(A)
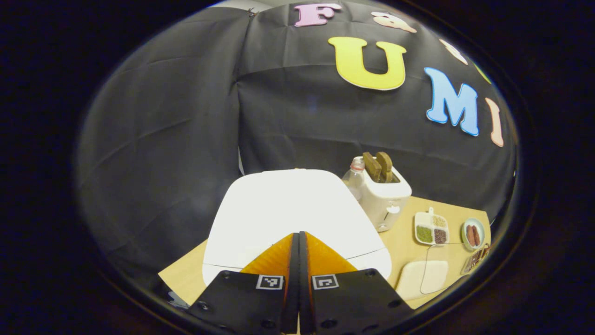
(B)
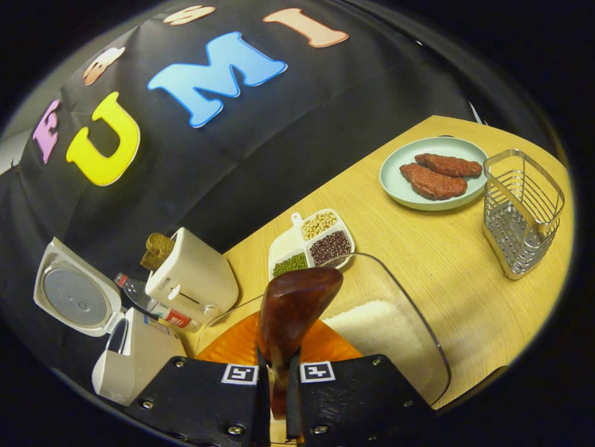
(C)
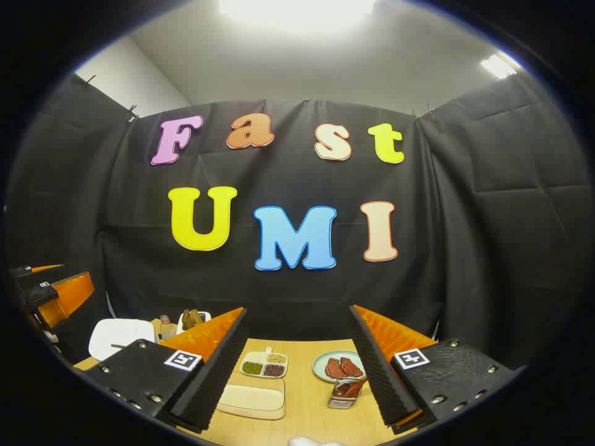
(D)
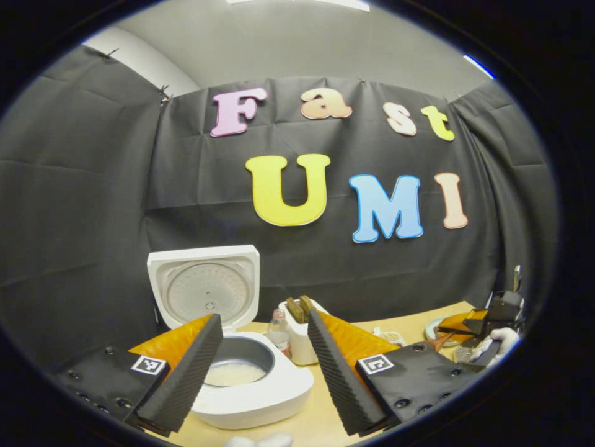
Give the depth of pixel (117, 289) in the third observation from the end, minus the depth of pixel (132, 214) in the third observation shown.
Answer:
-48.8 cm
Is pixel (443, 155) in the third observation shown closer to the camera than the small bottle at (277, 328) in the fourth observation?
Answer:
no
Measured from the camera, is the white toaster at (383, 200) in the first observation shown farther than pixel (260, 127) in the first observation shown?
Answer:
no
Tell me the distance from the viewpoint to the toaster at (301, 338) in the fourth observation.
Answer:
~46.4 cm
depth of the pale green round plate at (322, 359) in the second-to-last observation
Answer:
~53.2 cm
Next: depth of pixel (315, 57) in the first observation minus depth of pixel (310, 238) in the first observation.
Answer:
~36.0 cm
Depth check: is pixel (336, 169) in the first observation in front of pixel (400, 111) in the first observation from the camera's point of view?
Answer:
no
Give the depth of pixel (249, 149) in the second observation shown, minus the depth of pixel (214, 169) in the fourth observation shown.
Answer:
-35.0 cm
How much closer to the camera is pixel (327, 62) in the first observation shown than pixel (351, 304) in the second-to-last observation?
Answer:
29.9 cm
